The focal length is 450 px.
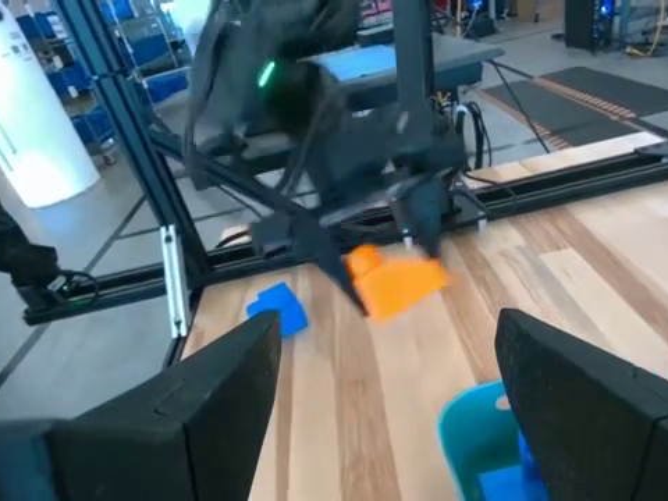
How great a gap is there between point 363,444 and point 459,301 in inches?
8.17

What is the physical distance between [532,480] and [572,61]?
493.6 centimetres

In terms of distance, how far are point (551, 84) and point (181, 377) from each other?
4430 millimetres

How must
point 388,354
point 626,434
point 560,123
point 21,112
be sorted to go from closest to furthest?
point 626,434 < point 388,354 < point 560,123 < point 21,112

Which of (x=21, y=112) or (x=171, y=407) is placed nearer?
(x=171, y=407)

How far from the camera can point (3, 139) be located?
349.1cm

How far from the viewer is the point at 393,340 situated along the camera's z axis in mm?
489

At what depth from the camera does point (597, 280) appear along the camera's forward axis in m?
0.49

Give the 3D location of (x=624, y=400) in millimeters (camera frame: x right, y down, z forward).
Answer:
(41, 21, 61)

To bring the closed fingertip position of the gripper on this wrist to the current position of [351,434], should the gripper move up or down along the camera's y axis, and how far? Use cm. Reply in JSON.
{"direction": "down", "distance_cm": 14.6}

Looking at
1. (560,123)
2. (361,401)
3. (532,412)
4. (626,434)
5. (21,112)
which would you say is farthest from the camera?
(21,112)

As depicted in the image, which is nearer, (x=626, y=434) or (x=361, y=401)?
(x=626, y=434)

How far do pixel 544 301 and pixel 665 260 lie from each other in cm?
14.9

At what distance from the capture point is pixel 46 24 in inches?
156.83

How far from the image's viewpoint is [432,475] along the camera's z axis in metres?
0.35

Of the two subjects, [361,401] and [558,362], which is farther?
[361,401]

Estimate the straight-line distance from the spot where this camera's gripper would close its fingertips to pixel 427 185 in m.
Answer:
0.27

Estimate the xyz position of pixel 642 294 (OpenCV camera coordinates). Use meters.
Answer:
(0.323, 0.046, 0.455)

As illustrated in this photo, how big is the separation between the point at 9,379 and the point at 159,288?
1791mm

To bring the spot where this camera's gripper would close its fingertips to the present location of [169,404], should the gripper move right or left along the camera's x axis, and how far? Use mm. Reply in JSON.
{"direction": "left", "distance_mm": 37}

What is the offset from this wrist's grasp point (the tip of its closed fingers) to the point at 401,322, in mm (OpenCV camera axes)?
(64, 63, 401)

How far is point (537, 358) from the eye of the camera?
8.3cm

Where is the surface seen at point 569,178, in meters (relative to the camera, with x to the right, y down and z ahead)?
(0.358, -0.108, 0.665)

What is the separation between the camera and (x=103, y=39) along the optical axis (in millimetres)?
510

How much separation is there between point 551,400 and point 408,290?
276mm

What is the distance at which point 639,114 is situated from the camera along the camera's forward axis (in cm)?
282.9

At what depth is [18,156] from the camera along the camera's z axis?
3.57 metres
